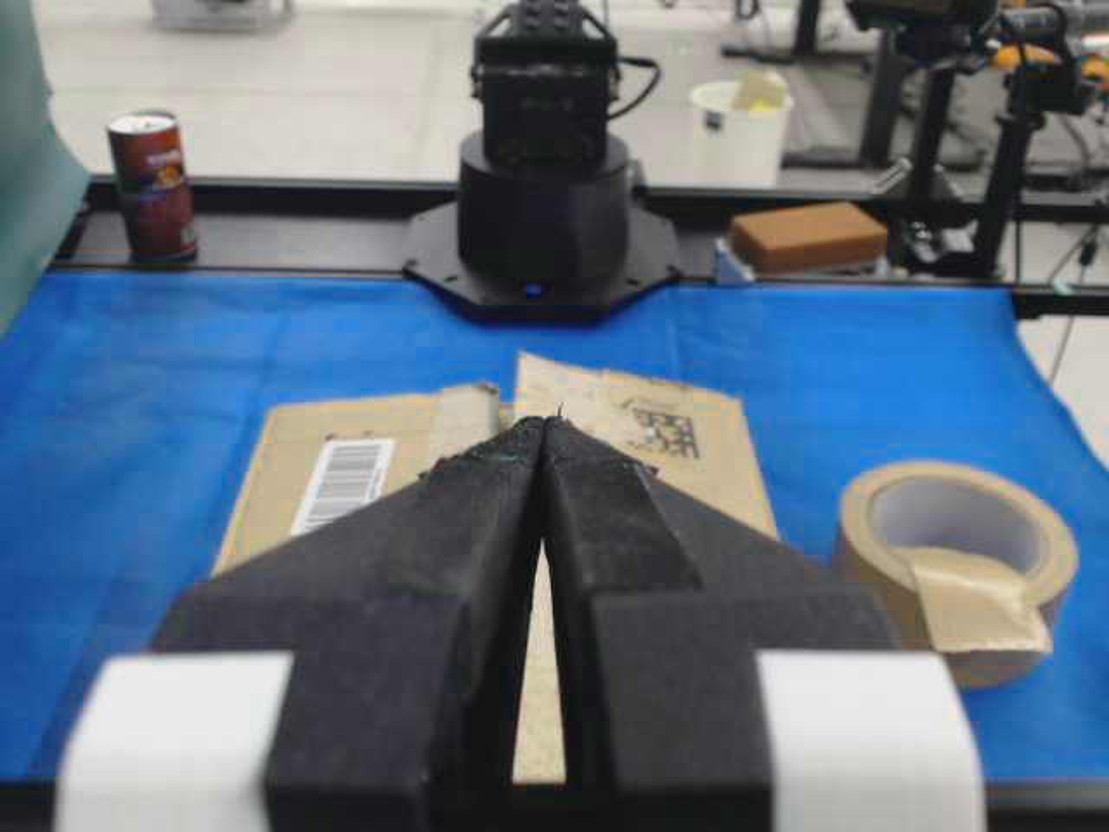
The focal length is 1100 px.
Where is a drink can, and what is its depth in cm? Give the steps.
Pixel: (151, 184)
Opposite edges: (142, 111), (165, 264)
Size in the image = sqrt((165 - 142)**2 + (264 - 111)**2) = 155 px
True size ~ 11.5 cm
Depth = focal length * true size / size in the image = 1100 * 11.5 / 155 = 81.6 cm
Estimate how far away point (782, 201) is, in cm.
90.1
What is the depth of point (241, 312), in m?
0.76
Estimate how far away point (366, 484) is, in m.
0.42
